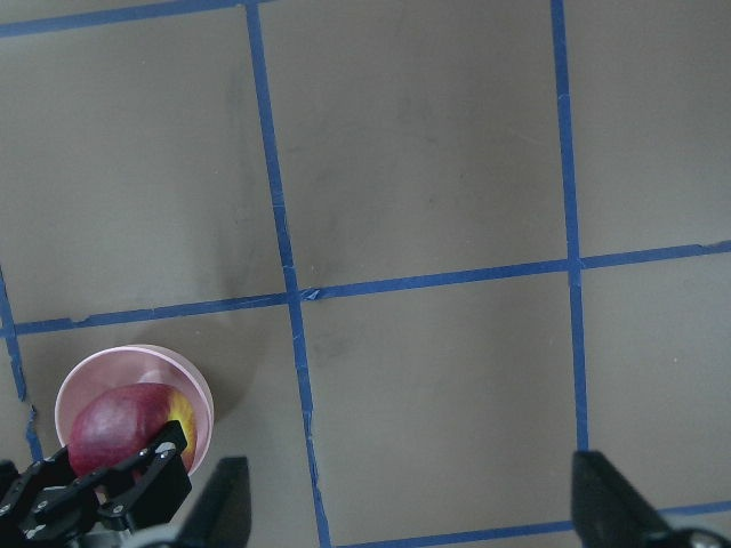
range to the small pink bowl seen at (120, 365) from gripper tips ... 0.337 meters
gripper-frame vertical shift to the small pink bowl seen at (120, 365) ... down: 0.042 meters
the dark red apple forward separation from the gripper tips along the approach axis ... 0.191 meters
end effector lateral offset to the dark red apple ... left: 0.183 meters
